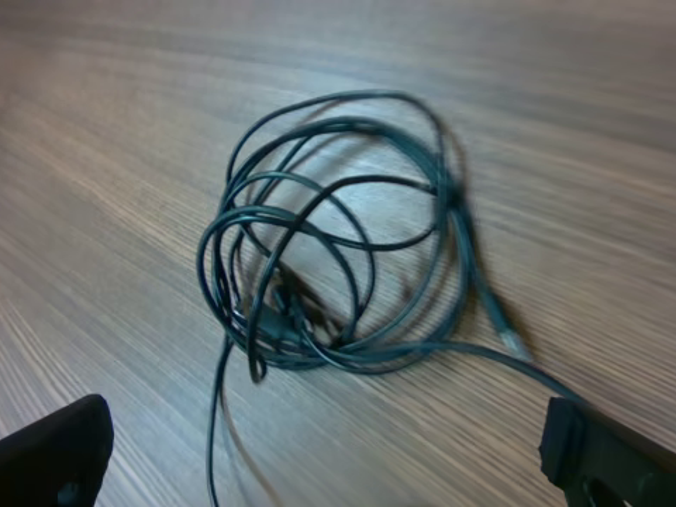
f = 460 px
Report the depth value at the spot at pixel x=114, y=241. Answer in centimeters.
roughly 34.5 cm
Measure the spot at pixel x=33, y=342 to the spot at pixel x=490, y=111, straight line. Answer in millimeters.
roughly 389 mm
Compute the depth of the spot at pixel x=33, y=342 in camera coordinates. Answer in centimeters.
roughly 37.4 cm
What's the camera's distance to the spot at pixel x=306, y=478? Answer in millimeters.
roughly 239 mm
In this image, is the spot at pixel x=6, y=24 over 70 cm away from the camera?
no
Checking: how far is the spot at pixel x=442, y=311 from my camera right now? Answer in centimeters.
roughly 21.9 cm
